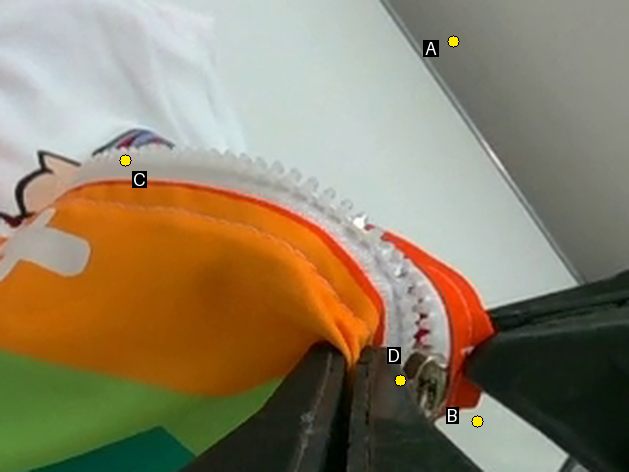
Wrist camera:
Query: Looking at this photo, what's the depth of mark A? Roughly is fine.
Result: About 86cm.
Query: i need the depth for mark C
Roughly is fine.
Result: About 17cm.
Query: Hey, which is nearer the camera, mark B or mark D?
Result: Mark D.
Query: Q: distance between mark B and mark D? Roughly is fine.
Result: About 43cm.
